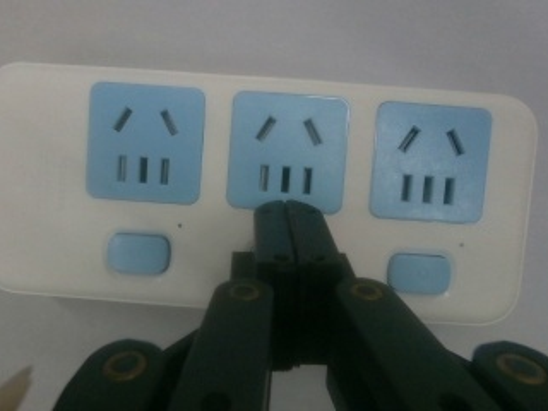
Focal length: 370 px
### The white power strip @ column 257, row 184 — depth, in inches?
4.3 in

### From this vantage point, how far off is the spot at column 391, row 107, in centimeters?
10.9 cm

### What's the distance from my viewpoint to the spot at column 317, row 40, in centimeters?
13.7 cm

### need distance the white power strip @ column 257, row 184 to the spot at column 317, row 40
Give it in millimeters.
65 mm

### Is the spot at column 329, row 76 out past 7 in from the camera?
no

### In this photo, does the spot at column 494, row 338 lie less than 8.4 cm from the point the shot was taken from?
no

